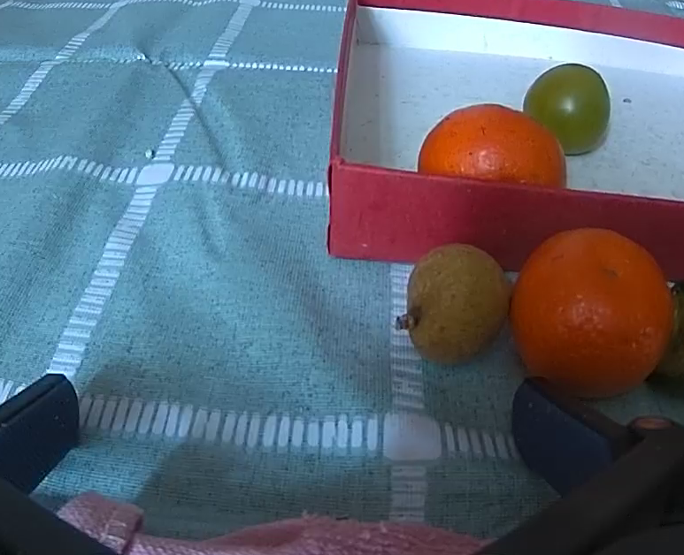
distance from camera to the surface at (107, 391)? Spell it out.
sixteen centimetres
distance from camera to the surface at (300, 334)? Spell it out.
eighteen centimetres
distance from camera to the surface at (443, 128)? Spell it out.
nineteen centimetres
distance from camera to the surface at (460, 323)? Spell it out.
sixteen centimetres
distance from camera to the surface at (7, 285)? Spell it out.
eighteen centimetres
